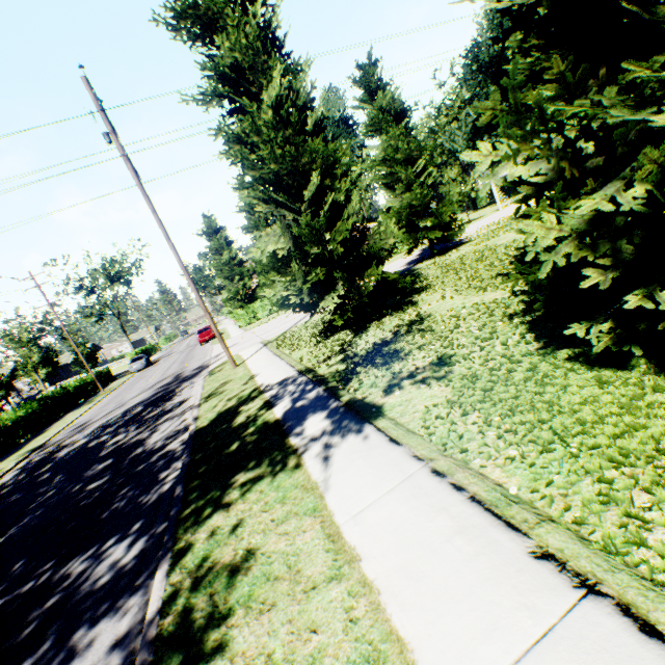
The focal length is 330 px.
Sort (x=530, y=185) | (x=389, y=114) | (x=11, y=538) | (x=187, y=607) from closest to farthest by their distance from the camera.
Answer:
(x=187, y=607) → (x=530, y=185) → (x=11, y=538) → (x=389, y=114)

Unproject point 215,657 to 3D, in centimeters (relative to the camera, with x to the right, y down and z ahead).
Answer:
(-95, 263, 269)

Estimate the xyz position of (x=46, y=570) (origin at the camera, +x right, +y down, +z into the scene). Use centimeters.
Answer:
(-455, 379, 529)

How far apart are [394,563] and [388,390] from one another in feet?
11.7

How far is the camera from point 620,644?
1812 millimetres

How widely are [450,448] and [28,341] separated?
39.9m

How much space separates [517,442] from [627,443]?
0.91m

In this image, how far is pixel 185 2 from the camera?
354 inches

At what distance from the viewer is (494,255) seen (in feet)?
45.4

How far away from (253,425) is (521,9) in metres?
7.40

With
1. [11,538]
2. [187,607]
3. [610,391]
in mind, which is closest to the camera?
[187,607]

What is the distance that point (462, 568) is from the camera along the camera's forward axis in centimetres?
254

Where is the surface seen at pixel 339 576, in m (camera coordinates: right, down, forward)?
(0.06, 2.13, 2.91)

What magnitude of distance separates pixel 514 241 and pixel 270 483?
575 inches

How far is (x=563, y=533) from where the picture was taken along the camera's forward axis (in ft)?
8.12

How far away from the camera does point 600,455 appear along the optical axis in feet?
9.86

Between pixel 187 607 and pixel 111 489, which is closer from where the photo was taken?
pixel 187 607

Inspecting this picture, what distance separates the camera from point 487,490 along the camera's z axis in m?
3.09

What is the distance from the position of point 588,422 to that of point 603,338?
0.99 m

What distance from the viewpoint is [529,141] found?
10.0 ft

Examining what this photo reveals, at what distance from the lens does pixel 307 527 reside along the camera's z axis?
3.63 meters

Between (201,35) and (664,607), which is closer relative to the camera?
(664,607)
